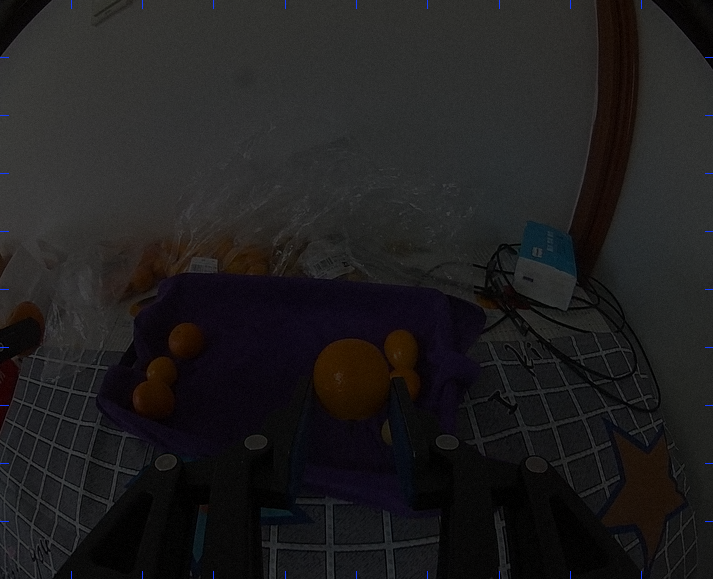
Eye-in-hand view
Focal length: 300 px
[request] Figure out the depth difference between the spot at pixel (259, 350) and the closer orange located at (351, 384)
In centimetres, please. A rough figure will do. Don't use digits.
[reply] Nineteen centimetres
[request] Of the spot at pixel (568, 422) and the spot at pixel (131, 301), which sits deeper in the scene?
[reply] The spot at pixel (131, 301)
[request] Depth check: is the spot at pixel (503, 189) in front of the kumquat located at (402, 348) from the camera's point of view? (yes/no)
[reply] No
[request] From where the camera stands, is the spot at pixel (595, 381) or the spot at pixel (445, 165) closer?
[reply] The spot at pixel (595, 381)
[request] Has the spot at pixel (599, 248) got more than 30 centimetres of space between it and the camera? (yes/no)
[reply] Yes
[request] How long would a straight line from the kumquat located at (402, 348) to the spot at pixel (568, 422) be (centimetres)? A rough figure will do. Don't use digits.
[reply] Nineteen centimetres
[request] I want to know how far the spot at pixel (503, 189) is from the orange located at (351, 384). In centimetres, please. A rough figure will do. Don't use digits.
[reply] Forty-five centimetres
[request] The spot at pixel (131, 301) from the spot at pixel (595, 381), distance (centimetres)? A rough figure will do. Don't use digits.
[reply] Sixty-four centimetres
